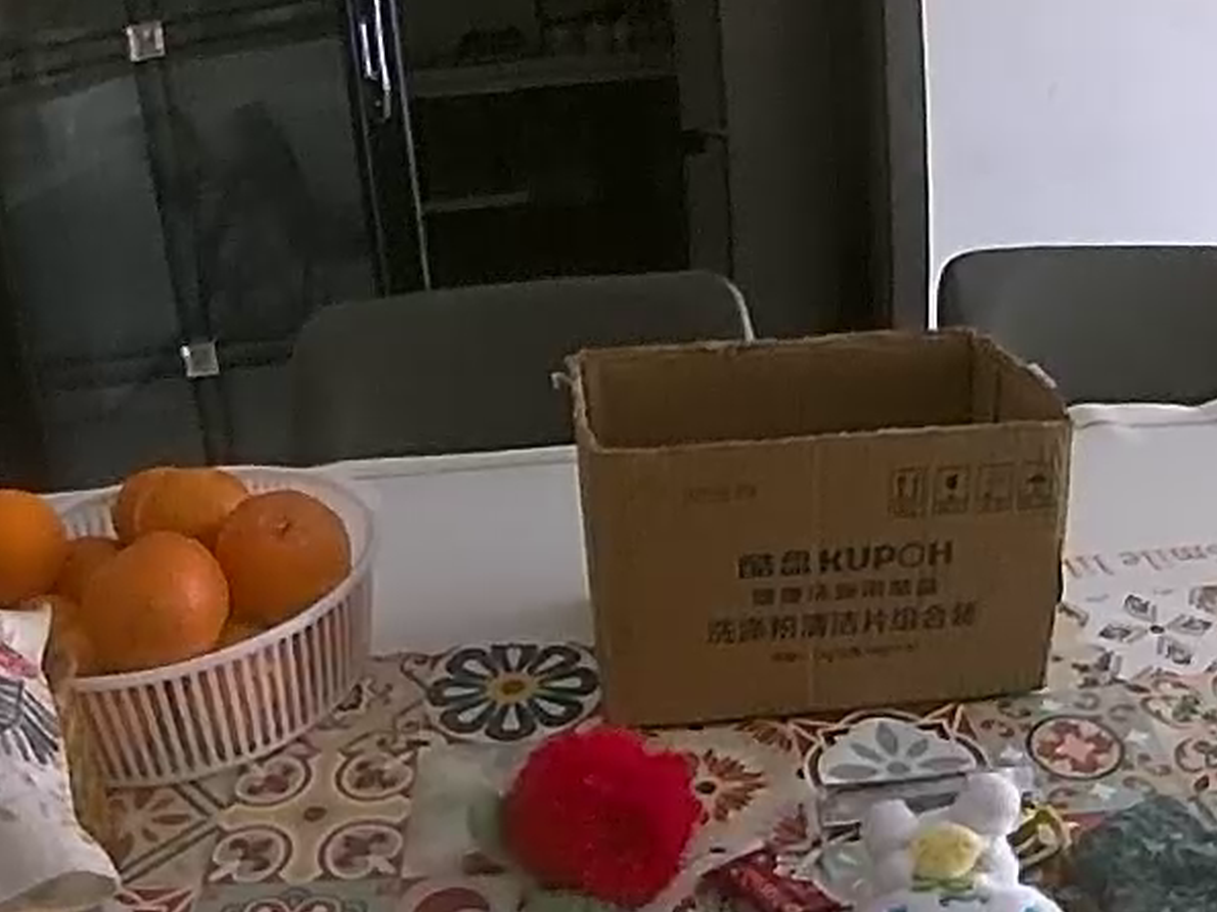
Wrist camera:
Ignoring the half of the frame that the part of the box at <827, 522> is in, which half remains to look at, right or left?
left
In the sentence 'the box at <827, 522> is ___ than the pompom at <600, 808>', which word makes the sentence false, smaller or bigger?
smaller
